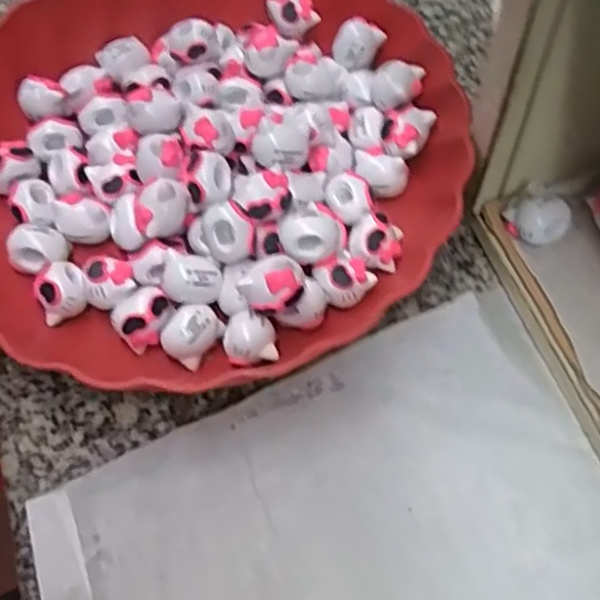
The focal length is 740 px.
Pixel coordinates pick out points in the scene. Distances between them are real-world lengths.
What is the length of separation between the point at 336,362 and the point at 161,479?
3.32 inches

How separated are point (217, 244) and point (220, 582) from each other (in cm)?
13.4

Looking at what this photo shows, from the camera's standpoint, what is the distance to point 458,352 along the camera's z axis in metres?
0.31

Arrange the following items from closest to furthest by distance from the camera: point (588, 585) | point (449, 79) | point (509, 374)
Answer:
1. point (588, 585)
2. point (509, 374)
3. point (449, 79)

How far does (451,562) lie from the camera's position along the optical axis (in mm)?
283

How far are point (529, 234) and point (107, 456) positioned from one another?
20.3cm

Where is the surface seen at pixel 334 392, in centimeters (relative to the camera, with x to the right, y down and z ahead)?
(1.5, 3.8, 31.0)

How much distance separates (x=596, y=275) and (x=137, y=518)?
0.720 ft

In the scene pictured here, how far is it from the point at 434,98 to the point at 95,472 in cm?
23.2

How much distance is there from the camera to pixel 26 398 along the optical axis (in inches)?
12.76

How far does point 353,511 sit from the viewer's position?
291 millimetres

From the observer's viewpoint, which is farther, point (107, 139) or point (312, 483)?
point (107, 139)

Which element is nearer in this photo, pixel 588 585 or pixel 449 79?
pixel 588 585

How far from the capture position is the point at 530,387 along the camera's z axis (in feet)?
1.01

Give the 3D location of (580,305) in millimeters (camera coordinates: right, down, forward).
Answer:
(122, 2, 315)

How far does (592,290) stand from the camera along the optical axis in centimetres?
31.9

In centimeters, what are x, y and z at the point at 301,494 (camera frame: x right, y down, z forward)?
(0.1, 7.6, 29.3)

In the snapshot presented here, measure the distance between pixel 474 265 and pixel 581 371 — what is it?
7.5 cm

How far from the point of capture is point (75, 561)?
11.41 inches

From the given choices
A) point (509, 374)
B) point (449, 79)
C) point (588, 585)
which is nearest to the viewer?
point (588, 585)

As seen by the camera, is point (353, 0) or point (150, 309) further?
point (353, 0)

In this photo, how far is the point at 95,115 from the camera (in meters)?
0.38

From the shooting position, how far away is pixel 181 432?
309mm
